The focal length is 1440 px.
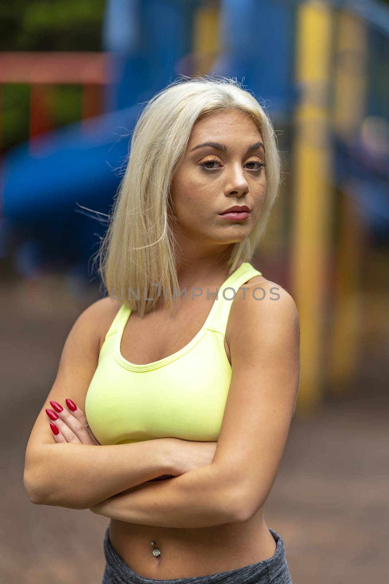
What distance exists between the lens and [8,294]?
3141 cm

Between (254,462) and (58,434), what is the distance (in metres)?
0.74

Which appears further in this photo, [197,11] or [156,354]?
[197,11]

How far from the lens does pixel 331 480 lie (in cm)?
1109

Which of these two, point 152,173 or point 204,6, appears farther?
point 204,6

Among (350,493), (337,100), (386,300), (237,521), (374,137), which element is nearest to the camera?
(237,521)

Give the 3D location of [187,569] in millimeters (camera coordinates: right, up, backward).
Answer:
(-18, -667, -3461)

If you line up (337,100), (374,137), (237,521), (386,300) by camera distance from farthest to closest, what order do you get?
(386,300), (374,137), (337,100), (237,521)

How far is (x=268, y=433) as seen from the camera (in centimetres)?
323

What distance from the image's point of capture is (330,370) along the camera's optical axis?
1734 centimetres

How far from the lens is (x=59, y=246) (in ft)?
79.2

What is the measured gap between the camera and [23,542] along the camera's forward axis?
8.69m

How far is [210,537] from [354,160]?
11784mm

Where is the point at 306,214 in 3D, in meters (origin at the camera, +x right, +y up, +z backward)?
(1.09, 0.76, -14.04)

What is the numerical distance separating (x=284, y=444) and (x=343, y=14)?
11.5 meters

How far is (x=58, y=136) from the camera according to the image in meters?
19.0

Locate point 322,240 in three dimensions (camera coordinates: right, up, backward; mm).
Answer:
(1259, 509, -14172)

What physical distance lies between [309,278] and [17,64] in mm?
15089

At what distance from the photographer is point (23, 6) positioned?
101ft

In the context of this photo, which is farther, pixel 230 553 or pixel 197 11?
pixel 197 11

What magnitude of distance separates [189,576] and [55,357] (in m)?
17.2

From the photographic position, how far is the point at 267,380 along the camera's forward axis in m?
3.28

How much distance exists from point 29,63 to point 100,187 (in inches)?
542
